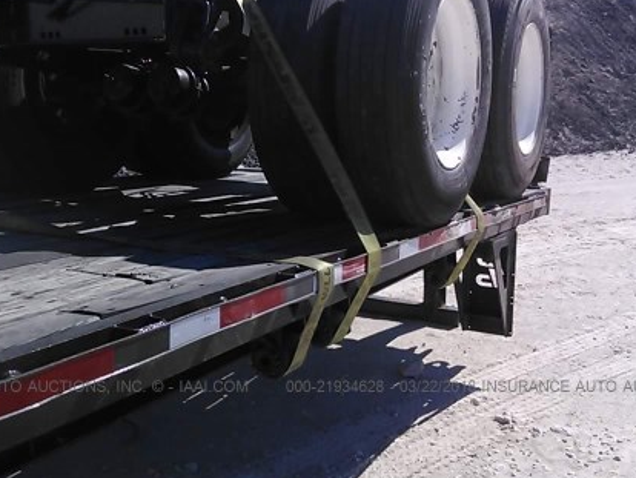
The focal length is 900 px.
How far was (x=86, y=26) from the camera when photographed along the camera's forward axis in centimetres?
403

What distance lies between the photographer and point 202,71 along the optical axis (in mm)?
4437

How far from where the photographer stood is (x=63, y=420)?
2.04 m

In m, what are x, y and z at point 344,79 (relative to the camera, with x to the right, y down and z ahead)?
(0.11, -0.64, 3.58)

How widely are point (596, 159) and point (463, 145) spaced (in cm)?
1460

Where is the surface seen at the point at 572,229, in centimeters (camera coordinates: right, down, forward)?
(278, -10, 998)

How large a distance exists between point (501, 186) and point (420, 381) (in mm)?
1195

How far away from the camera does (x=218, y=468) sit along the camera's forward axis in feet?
13.0

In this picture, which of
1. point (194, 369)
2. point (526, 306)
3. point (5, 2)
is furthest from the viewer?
point (526, 306)

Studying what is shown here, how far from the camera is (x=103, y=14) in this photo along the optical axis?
3981 millimetres

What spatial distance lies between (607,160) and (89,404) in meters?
17.1

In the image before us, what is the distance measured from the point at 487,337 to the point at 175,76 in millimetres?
2886

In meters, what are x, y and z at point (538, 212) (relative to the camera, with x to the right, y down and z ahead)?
(1.33, -0.16, 5.50)

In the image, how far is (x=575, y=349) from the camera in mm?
5788

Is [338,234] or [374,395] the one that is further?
[374,395]

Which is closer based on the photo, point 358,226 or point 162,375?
point 162,375

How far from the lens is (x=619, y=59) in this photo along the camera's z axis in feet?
87.4

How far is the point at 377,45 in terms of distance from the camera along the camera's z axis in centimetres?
353

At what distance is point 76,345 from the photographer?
213 cm

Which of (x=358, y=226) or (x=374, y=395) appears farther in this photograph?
(x=374, y=395)

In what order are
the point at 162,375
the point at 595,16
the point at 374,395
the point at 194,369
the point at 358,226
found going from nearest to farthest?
1. the point at 162,375
2. the point at 194,369
3. the point at 358,226
4. the point at 374,395
5. the point at 595,16

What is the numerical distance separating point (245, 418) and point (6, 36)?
7.21 feet

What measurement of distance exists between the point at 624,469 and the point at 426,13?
221 centimetres
